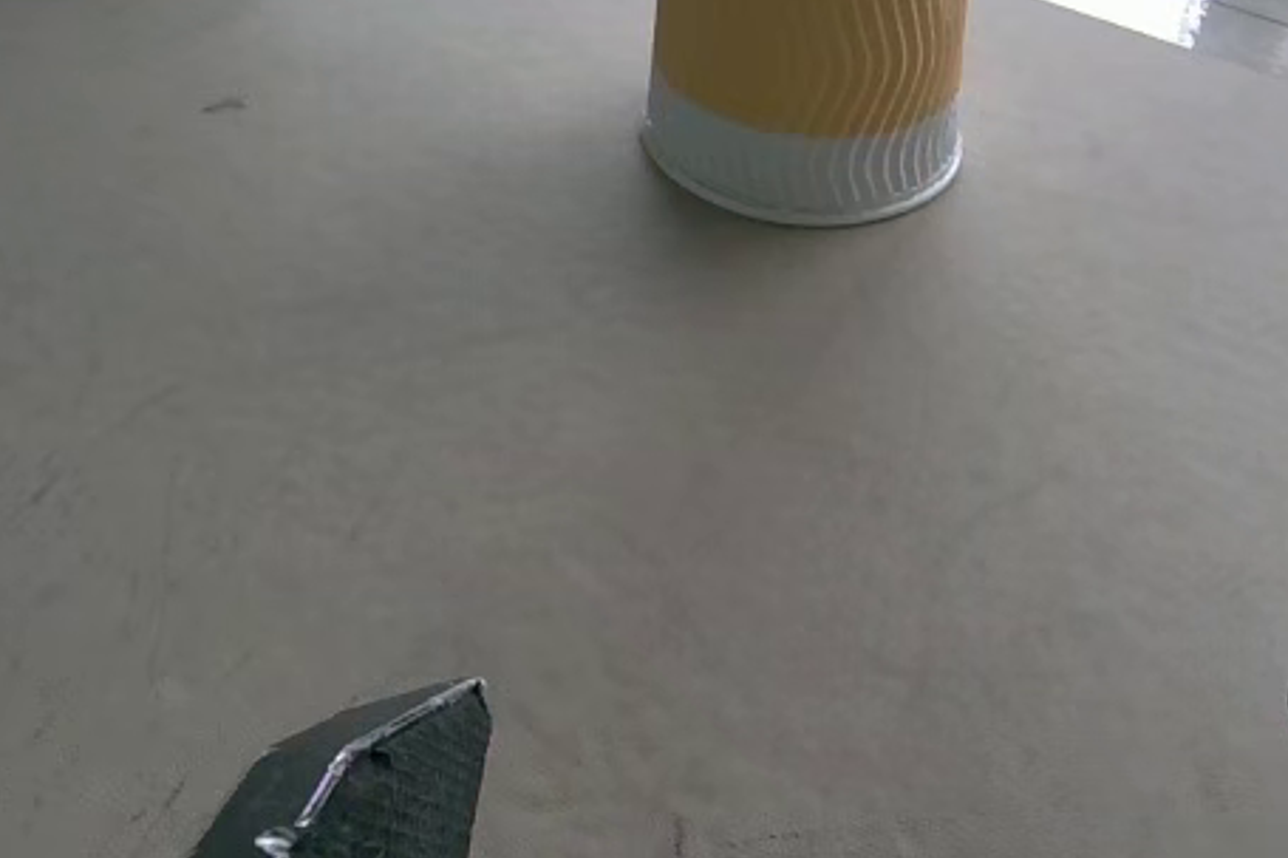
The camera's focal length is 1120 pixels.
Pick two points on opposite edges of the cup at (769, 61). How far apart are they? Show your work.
True span ≈ 6.6 cm
Edge pixels: (653, 56), (961, 71)
Apparent span = sqrt((961 - 653)^2 + (71 - 56)^2) = 308 px
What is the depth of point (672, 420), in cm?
19.1
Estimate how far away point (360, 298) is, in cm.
20.7
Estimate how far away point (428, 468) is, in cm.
18.1
